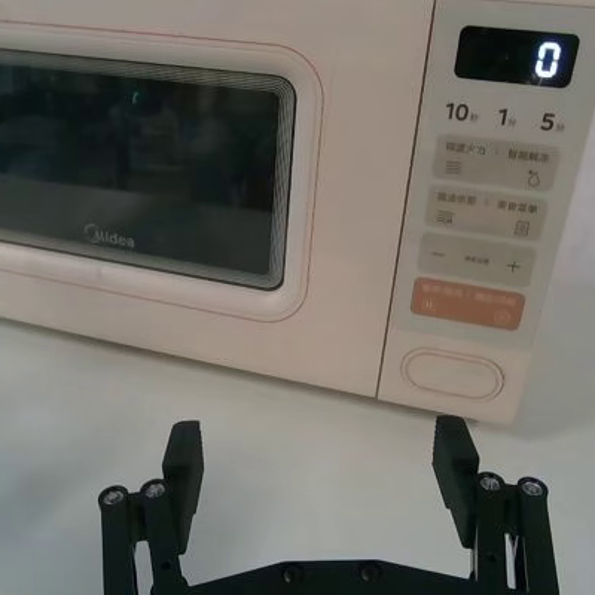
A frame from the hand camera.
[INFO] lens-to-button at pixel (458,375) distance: 336 mm
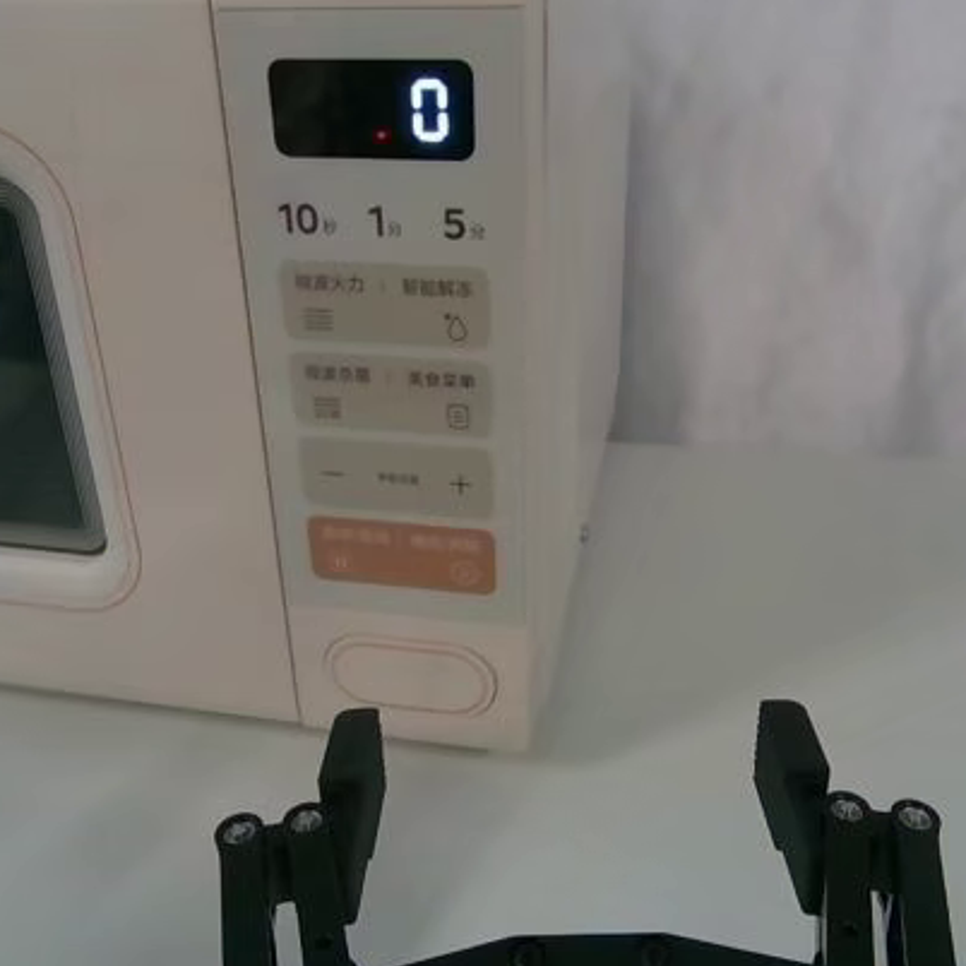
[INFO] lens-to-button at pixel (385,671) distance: 308 mm
